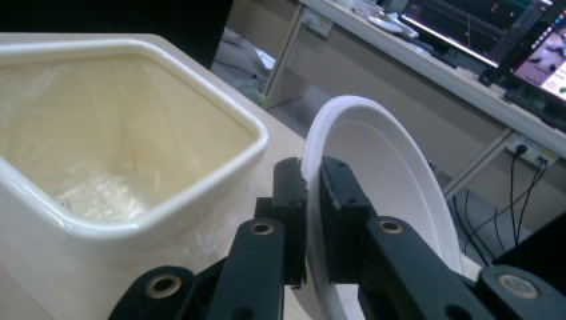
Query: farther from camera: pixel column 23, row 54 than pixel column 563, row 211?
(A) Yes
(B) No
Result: B
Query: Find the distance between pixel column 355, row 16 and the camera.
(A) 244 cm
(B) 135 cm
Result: B
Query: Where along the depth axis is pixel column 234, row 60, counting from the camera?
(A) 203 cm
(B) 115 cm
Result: A
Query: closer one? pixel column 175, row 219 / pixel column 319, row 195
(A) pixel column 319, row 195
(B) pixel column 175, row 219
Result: A
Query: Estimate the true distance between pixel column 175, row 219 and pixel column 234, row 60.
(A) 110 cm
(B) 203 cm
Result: B
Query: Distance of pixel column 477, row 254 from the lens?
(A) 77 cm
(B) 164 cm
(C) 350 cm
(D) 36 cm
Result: B
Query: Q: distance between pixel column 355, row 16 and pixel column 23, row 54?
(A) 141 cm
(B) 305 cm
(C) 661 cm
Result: A
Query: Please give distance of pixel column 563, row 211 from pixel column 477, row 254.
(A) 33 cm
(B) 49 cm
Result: B
